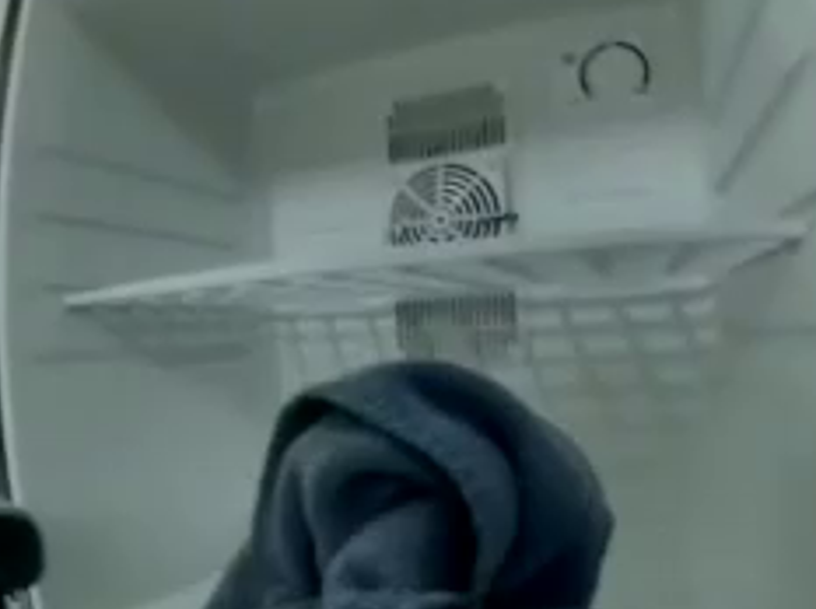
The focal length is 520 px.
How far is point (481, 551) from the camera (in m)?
0.096
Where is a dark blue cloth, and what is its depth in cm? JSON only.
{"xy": [425, 502], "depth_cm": 9.9}
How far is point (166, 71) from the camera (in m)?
0.335
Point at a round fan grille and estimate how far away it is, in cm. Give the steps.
Pixel: (446, 201)
Opposite edges: (395, 204), (500, 198)
Apparent size = sqrt((500 - 395)^2 + (204 - 198)^2) = 105 px
Real size: about 7.4 cm
Depth = focal length * real size / apparent size = 520 * 7.4 / 105 = 36.6 cm
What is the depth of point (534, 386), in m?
0.346
